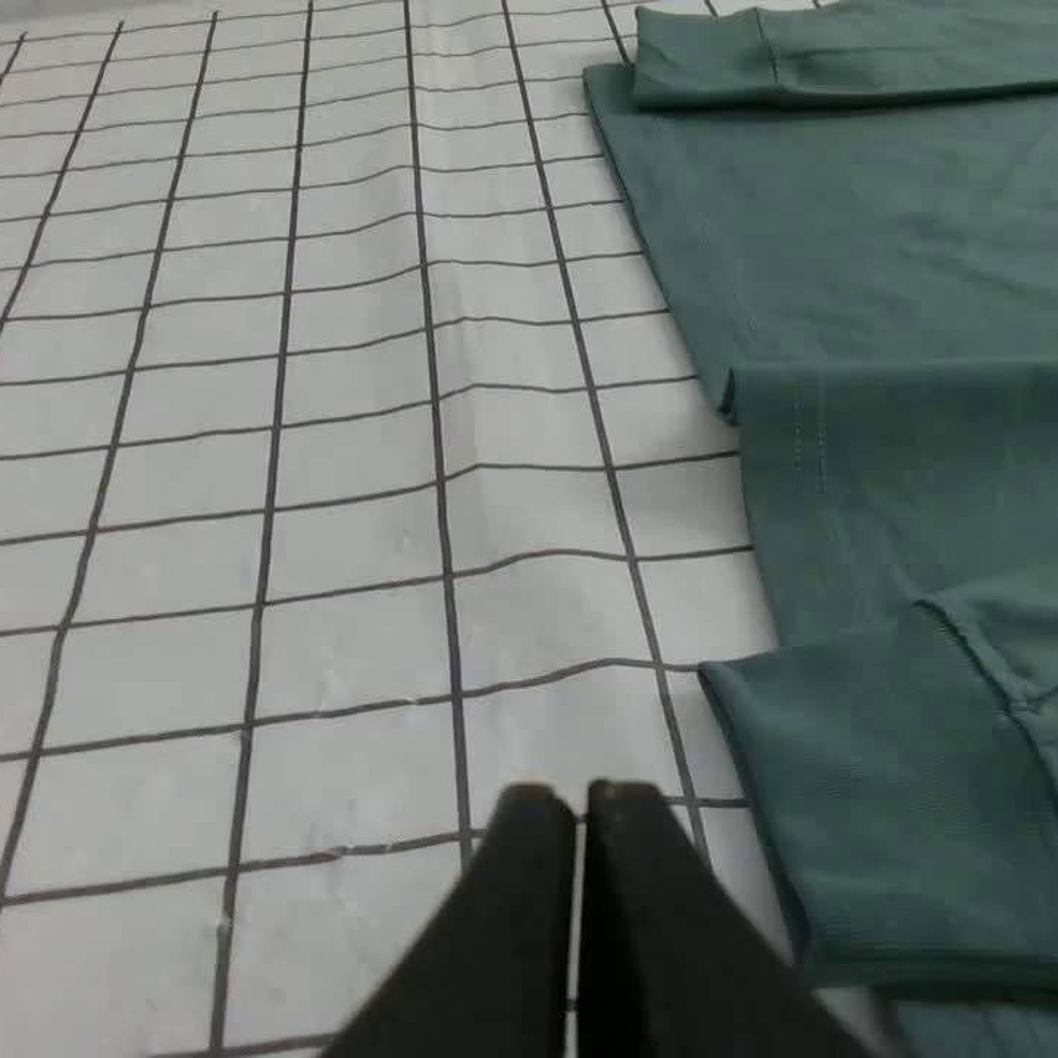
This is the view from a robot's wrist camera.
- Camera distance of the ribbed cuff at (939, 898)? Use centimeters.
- roughly 25.1 cm
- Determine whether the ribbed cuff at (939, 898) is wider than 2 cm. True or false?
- true
